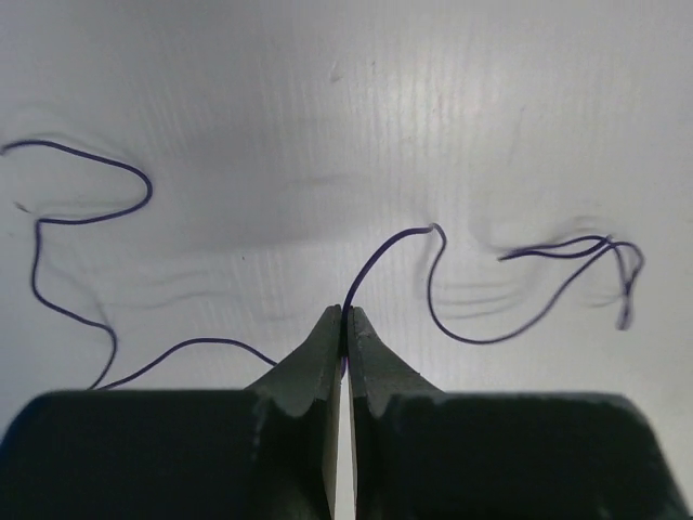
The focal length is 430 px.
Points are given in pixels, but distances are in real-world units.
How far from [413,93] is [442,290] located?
3.42 inches

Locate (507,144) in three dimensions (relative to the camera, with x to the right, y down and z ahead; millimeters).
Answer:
(66, -48, 170)

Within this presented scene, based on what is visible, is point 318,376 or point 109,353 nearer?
point 318,376

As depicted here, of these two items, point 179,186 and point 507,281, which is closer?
point 179,186

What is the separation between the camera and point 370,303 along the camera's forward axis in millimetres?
196

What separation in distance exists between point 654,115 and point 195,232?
194mm

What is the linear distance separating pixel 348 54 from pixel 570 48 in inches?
3.29

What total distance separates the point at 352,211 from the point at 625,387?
188 millimetres

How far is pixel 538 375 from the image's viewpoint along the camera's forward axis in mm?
224

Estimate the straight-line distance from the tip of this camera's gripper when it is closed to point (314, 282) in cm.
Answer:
4.2

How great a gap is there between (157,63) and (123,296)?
0.318 feet

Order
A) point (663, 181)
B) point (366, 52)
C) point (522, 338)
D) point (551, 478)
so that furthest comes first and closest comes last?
point (522, 338) → point (663, 181) → point (366, 52) → point (551, 478)

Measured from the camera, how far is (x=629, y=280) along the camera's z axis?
0.203 metres

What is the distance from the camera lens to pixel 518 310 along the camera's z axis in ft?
0.672

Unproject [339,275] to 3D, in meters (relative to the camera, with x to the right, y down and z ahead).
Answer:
(-0.001, 0.005, 0.189)

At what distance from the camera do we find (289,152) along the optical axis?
6.48 inches

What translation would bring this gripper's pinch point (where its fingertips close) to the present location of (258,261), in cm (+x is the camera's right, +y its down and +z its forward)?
(-3.4, -1.8, 3.4)

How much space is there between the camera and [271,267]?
0.184 m

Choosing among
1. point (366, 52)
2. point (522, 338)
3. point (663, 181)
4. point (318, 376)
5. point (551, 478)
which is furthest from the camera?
point (522, 338)

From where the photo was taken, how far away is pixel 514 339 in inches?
8.36

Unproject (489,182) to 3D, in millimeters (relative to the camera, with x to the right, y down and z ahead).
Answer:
(61, -34, 176)

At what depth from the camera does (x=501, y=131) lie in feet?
0.550

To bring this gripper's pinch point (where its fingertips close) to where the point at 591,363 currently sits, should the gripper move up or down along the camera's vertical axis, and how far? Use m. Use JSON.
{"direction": "down", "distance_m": 0.036}

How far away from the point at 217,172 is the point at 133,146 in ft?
0.103

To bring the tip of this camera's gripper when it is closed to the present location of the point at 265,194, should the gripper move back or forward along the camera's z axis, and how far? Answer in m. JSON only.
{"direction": "forward", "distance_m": 0.021}

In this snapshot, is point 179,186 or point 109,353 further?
point 109,353

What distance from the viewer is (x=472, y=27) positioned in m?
0.151
